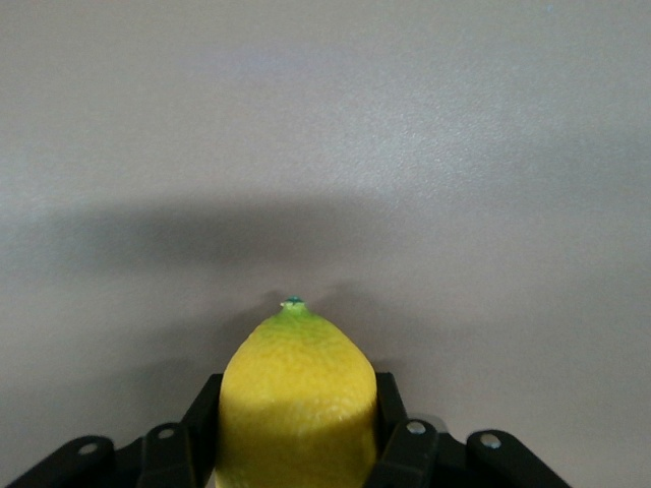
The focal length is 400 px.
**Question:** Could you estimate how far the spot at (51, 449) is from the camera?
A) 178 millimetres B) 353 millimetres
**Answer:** A) 178 millimetres

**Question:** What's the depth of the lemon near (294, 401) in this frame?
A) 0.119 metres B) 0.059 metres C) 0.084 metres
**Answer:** A) 0.119 metres

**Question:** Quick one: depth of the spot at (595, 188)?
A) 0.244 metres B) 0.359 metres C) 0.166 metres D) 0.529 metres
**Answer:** C) 0.166 metres

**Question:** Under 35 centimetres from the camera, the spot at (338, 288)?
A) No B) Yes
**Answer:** B) Yes

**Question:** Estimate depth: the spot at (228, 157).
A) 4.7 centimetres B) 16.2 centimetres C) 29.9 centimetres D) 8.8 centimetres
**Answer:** B) 16.2 centimetres

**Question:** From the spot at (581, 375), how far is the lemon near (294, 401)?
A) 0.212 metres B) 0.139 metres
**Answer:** B) 0.139 metres

